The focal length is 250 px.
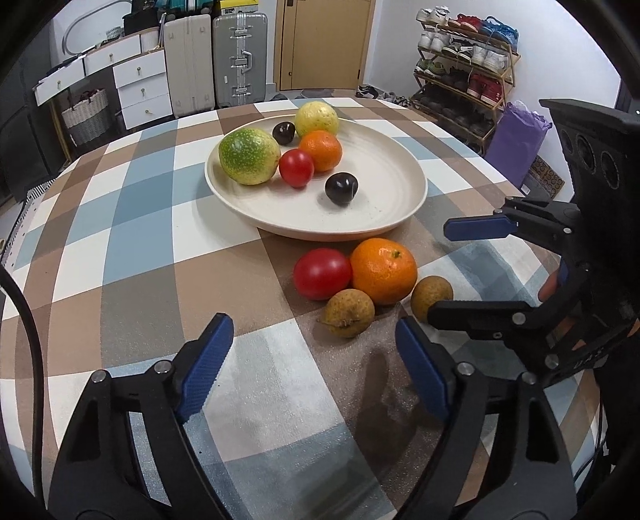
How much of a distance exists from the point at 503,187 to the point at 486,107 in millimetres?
1419

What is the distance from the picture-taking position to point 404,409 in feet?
0.401

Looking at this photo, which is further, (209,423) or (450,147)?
(450,147)

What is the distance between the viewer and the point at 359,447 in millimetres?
106

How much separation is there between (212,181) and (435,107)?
1968 millimetres

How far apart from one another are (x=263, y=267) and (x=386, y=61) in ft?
10.100

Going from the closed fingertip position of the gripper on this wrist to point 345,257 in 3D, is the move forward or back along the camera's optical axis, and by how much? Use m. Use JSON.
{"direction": "forward", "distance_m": 0.029}

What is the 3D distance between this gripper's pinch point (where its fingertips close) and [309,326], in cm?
3.0

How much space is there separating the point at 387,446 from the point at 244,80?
225.7 cm

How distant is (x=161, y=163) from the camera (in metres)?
0.271

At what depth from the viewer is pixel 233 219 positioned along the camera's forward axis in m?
0.212

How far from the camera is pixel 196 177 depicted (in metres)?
0.251

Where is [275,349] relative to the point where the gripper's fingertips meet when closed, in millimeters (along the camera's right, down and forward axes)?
(-23, 27, 13)

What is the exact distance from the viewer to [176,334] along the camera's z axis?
0.141 metres

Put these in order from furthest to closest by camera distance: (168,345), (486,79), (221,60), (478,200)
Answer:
1. (221,60)
2. (486,79)
3. (478,200)
4. (168,345)

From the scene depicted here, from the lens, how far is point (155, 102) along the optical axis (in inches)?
56.36

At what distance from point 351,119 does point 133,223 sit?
14.96 inches

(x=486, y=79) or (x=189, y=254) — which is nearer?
(x=189, y=254)

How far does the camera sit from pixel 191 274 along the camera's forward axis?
0.563 feet

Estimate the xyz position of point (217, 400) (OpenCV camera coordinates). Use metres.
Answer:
(-0.057, 0.088, 0.118)

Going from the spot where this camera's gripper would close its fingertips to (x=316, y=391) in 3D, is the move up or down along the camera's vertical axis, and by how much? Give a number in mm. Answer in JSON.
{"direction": "down", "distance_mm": 48}

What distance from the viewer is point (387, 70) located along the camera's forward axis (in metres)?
2.190

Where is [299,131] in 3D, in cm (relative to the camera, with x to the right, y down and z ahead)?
(-1.7, -14.8, 27.8)

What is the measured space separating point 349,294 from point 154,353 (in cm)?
13.5

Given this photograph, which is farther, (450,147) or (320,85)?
(320,85)

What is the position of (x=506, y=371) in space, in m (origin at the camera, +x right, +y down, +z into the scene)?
(0.156, 0.097, 0.134)

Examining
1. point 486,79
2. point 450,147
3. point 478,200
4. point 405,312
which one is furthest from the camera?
point 486,79
